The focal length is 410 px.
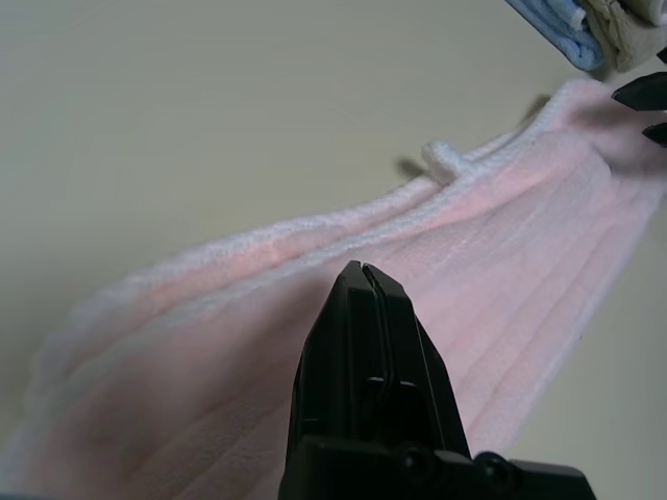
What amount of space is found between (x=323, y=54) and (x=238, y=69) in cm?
6.5

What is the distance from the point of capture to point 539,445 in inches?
7.52

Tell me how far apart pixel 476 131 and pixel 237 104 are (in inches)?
6.71

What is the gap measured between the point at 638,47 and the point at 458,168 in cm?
30.1

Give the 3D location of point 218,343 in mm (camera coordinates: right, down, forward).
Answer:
(-41, 32, 147)

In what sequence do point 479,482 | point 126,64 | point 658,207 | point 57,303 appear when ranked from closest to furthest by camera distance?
point 479,482 < point 57,303 < point 126,64 < point 658,207

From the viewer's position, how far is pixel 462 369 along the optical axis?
17.5 centimetres

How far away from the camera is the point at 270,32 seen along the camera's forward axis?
27.2 cm

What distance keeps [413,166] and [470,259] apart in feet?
0.279

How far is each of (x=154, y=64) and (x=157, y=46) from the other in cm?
1.4

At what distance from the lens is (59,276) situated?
6.51 inches

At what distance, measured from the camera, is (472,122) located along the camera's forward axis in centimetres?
30.1

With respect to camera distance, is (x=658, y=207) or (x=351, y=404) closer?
(x=351, y=404)

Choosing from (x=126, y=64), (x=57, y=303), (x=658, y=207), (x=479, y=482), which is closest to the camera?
(x=479, y=482)

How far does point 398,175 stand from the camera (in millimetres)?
246

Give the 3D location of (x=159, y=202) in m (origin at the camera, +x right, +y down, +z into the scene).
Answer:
(-0.082, -0.024, 0.194)

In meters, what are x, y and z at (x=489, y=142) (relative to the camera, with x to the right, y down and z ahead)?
(0.109, -0.077, 0.287)

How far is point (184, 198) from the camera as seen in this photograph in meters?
0.199

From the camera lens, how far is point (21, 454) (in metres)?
0.130

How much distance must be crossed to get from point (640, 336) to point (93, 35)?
364 mm

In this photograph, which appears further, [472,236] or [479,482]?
[472,236]

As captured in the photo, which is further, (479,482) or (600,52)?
(600,52)

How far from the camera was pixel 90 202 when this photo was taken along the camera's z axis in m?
0.184
